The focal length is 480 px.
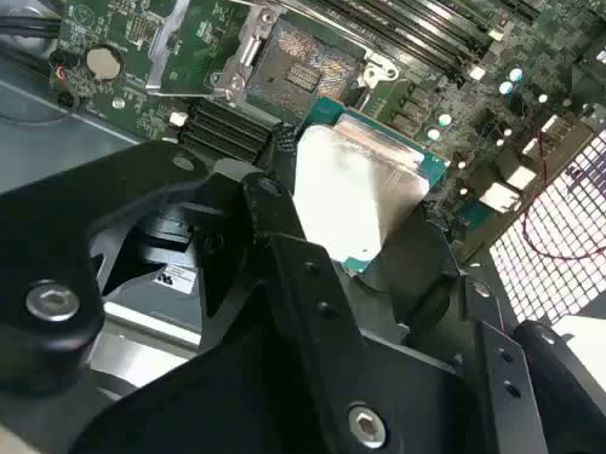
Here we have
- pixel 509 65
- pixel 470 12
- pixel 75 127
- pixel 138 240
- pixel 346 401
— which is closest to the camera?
pixel 346 401

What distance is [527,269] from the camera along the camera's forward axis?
0.937ft

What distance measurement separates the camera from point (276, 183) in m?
0.116

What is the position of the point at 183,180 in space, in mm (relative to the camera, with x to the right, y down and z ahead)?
(-24, -9, 98)

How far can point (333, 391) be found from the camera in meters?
0.064

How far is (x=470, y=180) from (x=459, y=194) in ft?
0.042

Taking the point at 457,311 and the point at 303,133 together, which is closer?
the point at 457,311

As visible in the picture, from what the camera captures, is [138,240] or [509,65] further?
[509,65]

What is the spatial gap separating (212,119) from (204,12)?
0.066 meters

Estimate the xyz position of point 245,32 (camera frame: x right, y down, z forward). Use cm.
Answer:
(-3.3, -11.2, 27.3)

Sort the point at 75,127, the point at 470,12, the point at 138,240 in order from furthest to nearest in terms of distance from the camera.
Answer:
the point at 75,127
the point at 470,12
the point at 138,240

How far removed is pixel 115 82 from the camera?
0.309m

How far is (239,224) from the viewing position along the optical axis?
0.108 meters

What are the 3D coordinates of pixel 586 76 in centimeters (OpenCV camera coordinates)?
(17.5, -9.3, 28.7)

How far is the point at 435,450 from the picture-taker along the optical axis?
7.2 cm

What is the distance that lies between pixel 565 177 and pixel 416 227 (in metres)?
0.191

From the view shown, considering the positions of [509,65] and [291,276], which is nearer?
[291,276]

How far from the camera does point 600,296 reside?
23.0 centimetres

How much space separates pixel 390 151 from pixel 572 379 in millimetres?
74

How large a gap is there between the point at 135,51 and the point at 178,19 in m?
0.038

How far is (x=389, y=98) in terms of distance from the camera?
0.305m

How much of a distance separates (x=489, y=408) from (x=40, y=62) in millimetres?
345

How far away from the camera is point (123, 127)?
327mm
